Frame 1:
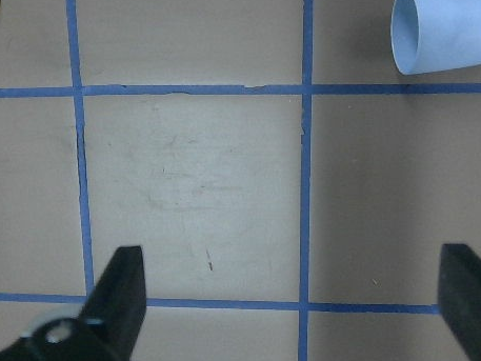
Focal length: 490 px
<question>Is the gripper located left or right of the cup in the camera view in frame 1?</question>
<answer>left</answer>
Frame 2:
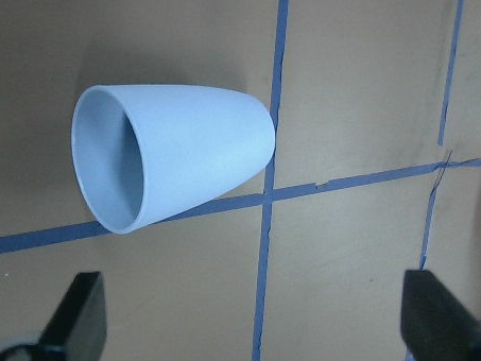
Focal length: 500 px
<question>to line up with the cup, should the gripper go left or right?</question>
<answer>left</answer>
